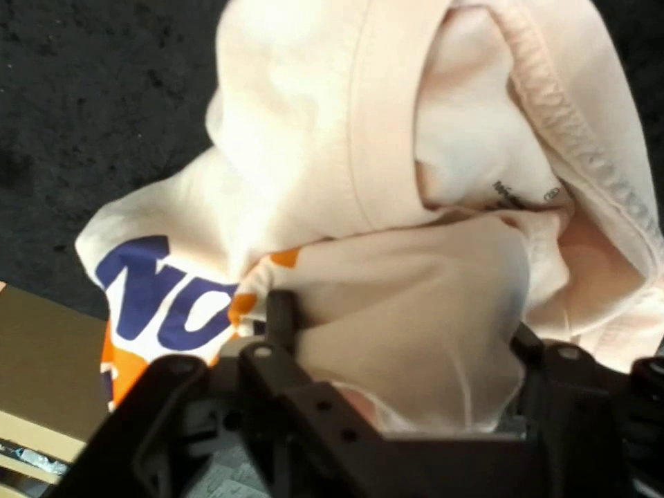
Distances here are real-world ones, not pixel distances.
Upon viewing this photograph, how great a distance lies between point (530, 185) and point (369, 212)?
4.9cm

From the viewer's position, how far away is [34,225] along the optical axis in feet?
0.815

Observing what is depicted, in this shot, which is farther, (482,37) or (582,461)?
(482,37)

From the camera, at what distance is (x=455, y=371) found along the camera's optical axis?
0.132 meters

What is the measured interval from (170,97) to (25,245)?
0.449ft

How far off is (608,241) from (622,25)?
63mm

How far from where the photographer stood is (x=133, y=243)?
0.539 feet

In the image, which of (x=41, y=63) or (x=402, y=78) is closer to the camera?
(x=402, y=78)

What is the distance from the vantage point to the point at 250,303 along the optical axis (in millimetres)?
156

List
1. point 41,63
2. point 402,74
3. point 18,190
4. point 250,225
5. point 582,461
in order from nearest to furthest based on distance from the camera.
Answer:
point 582,461 < point 402,74 < point 250,225 < point 41,63 < point 18,190

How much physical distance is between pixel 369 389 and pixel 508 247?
0.054 metres

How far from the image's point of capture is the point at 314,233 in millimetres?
148

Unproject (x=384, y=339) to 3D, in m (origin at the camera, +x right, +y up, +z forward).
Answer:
(0.013, -0.024, 0.133)

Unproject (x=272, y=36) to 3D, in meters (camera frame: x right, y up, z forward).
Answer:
(-0.015, 0.053, 0.125)

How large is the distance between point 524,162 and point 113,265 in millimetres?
133

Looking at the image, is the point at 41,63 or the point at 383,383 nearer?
the point at 383,383

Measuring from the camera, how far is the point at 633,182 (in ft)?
0.496

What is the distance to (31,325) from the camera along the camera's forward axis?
666mm

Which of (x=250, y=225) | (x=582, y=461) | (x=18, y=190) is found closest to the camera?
(x=582, y=461)

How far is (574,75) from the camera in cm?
13.8

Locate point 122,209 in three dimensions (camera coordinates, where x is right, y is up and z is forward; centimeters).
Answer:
(-7.5, 1.4, 17.5)

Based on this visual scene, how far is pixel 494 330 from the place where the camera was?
0.448ft

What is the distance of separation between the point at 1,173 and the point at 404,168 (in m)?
0.197
